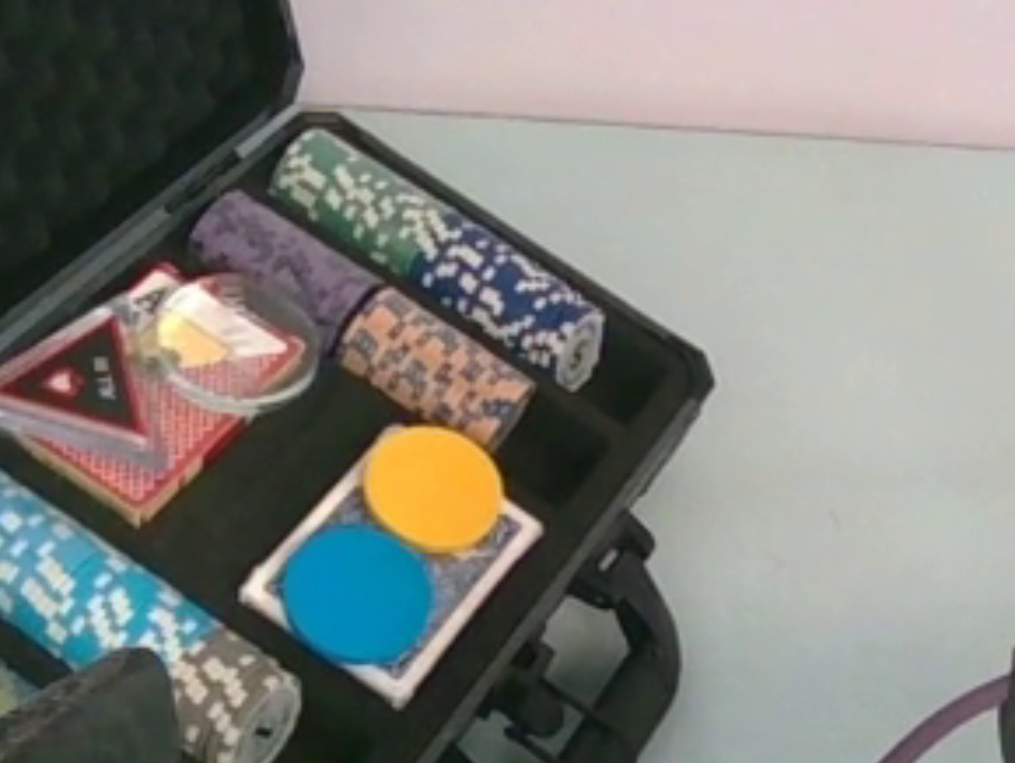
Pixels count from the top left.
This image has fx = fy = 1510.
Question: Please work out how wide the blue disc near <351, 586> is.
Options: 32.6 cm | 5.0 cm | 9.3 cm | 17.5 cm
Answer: 5.0 cm

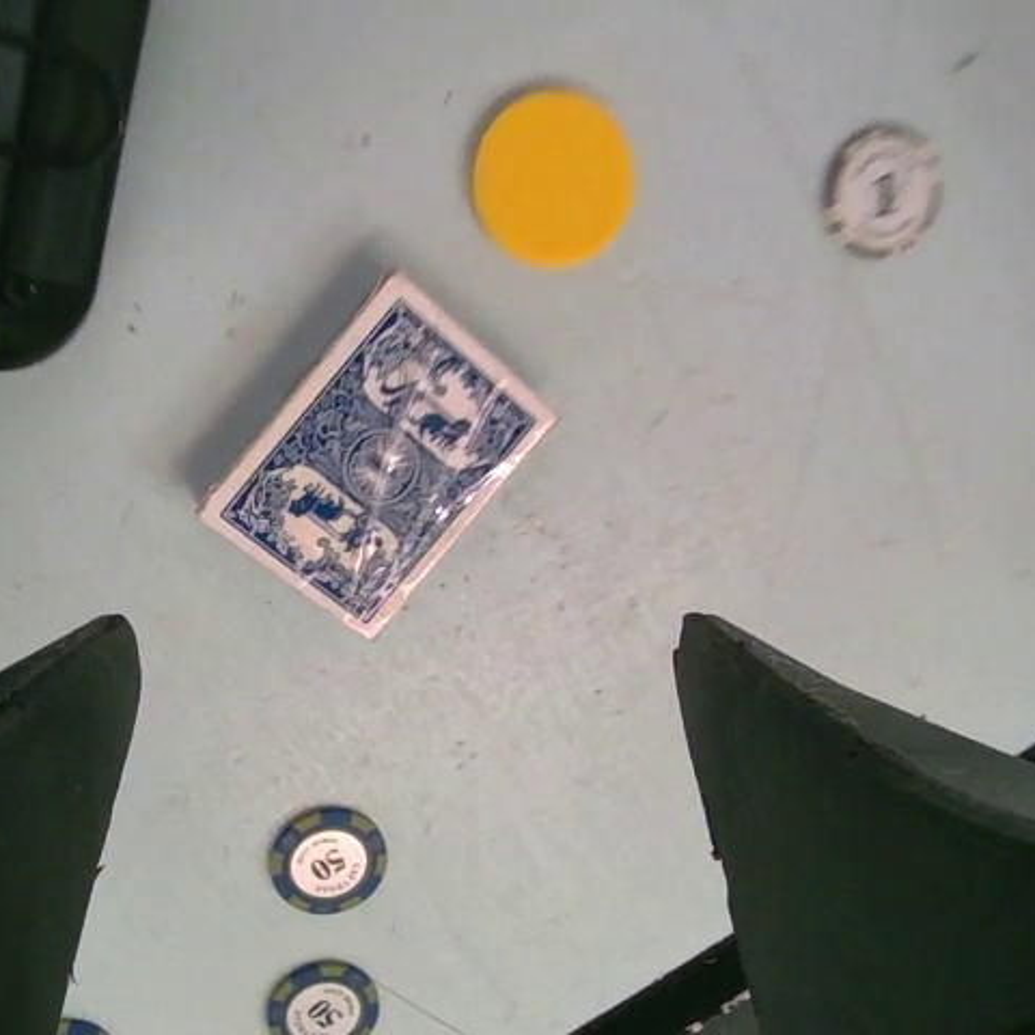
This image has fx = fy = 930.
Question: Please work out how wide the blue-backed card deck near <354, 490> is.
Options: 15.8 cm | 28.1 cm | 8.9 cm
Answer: 8.9 cm

